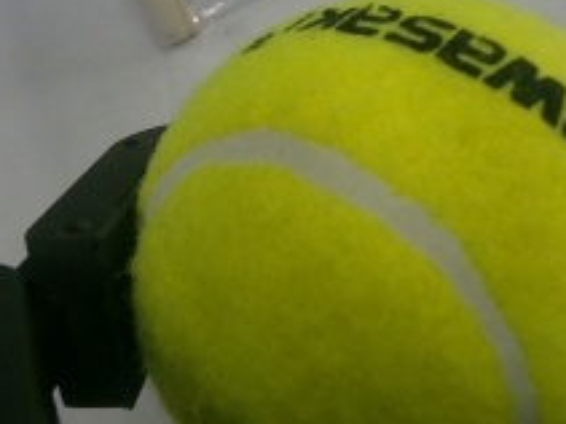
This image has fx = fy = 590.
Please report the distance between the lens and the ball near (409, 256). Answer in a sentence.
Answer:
Along the camera's viewing axis, the ball near (409, 256) is 5.0cm out.
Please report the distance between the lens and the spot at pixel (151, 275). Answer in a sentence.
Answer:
Along the camera's viewing axis, the spot at pixel (151, 275) is 6.4cm out.
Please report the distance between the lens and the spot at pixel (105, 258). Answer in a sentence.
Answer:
Along the camera's viewing axis, the spot at pixel (105, 258) is 7.7cm out.
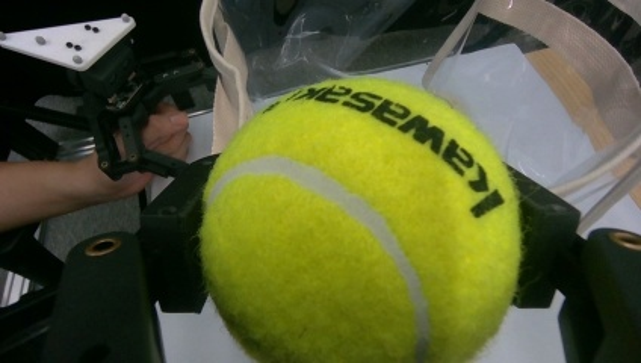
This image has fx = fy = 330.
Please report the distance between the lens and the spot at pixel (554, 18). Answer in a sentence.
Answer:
Along the camera's viewing axis, the spot at pixel (554, 18) is 25.3cm out.
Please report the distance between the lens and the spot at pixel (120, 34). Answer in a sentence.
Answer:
Along the camera's viewing axis, the spot at pixel (120, 34) is 26.4cm out.
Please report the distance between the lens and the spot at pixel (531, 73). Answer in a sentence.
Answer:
Along the camera's viewing axis, the spot at pixel (531, 73) is 41.7cm out.
